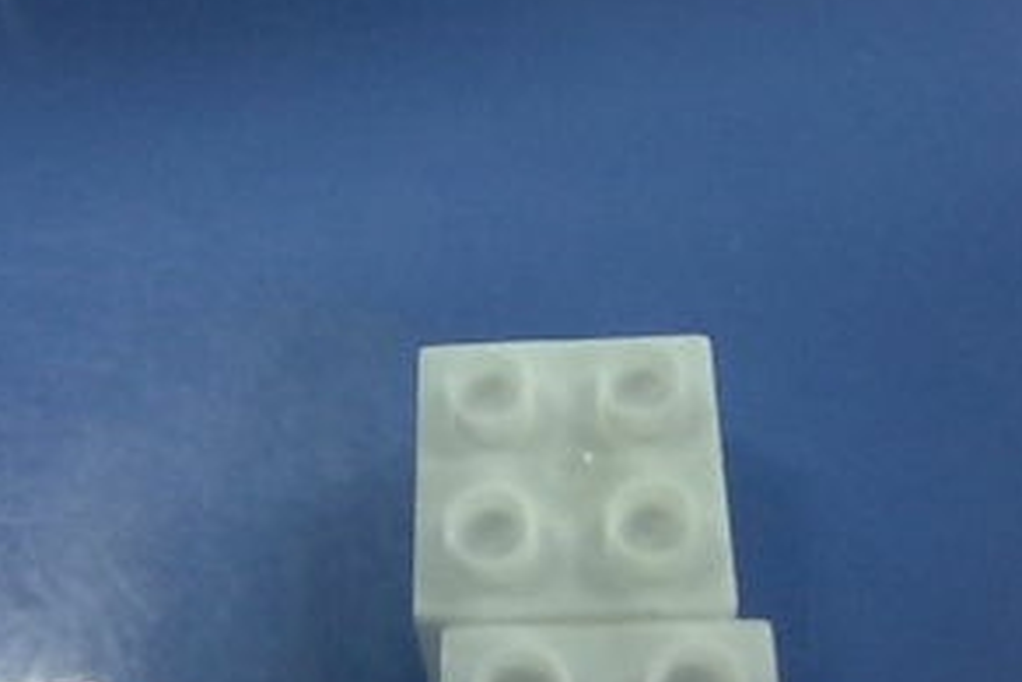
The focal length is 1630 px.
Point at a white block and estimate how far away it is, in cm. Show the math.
Pixel: (565, 452)
Opposite edges: (418, 512), (721, 480)
Size in the image = √((721 - 418)² + (512 - 480)²) = 305 px
Actual size ≈ 3.1 cm
Depth = focal length · actual size / size in the image = 1630 · 3.1 / 305 = 16.6 cm
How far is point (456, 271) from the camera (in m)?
0.21
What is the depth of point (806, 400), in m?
0.19
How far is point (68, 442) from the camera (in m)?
0.20
